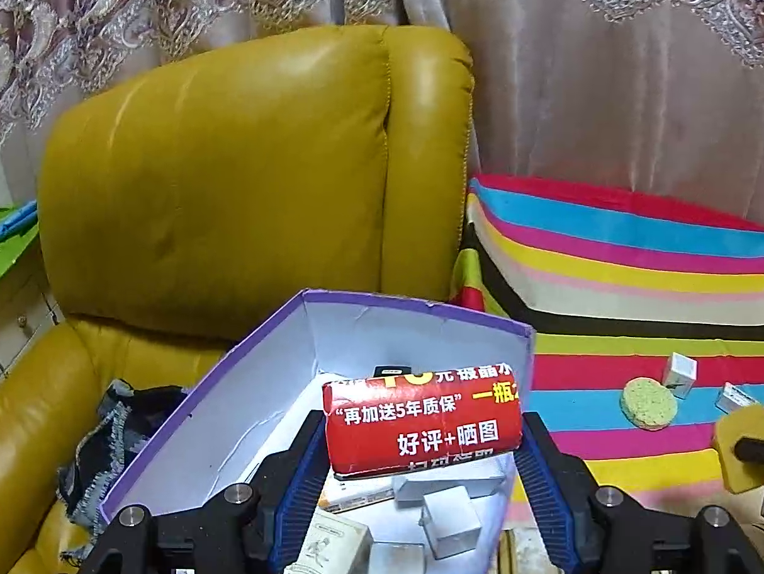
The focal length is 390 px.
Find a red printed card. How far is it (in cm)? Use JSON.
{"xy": [424, 423], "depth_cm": 10.0}
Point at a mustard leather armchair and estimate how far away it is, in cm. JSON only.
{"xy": [228, 165], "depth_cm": 33.6}
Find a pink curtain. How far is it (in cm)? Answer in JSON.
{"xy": [649, 89], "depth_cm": 48.8}
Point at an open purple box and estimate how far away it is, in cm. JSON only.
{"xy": [316, 316], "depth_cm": 39.7}
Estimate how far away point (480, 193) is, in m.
0.62
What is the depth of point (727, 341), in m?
0.52
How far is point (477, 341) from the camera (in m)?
0.36
